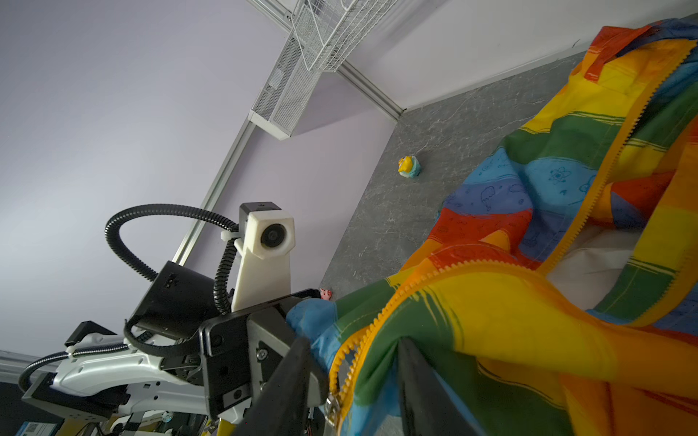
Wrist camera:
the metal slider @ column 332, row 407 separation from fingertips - 58 mm.
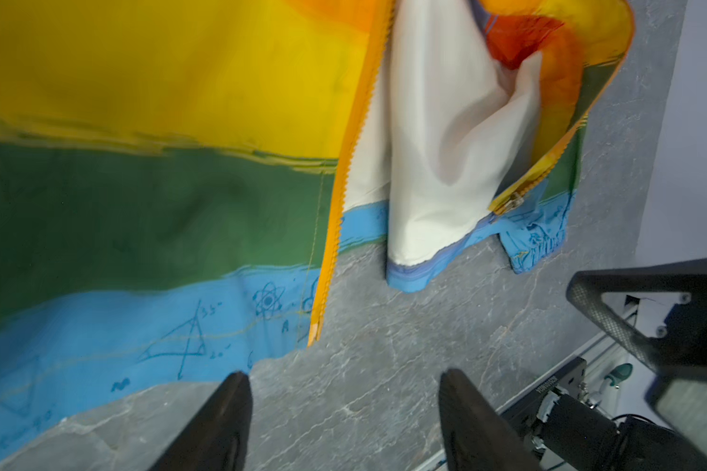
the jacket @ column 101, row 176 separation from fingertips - 104 mm.
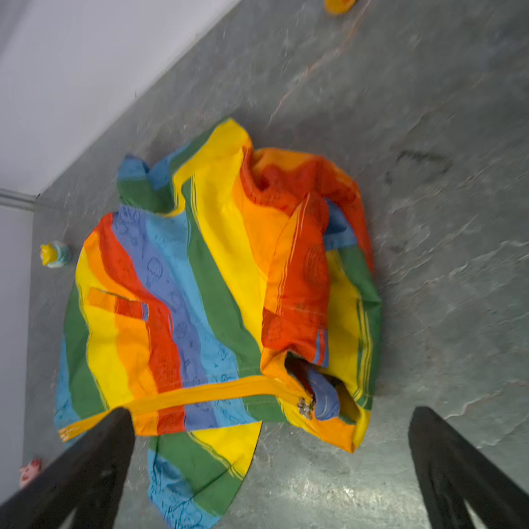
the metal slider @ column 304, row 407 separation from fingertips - 103 mm.
